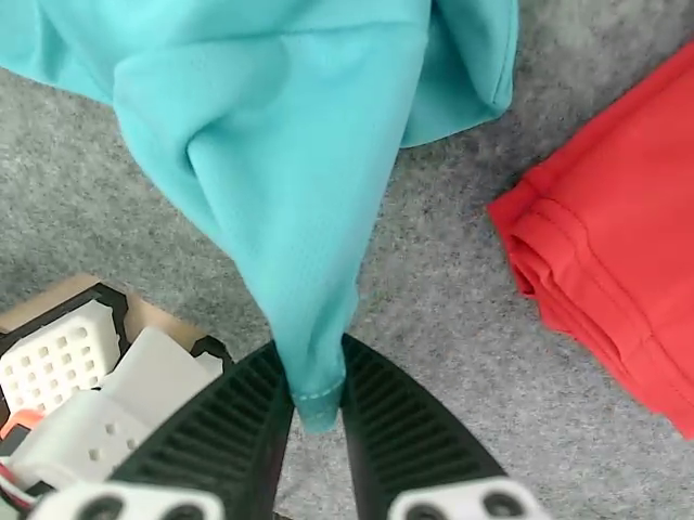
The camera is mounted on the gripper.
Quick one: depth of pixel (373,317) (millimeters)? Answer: 231 millimeters.
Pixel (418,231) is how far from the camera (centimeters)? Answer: 21.2 centimeters.
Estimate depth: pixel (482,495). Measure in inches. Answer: 3.0 inches.
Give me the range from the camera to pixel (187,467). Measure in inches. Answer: 3.3 inches.
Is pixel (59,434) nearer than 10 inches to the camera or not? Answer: Yep.
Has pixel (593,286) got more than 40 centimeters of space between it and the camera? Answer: Nope.
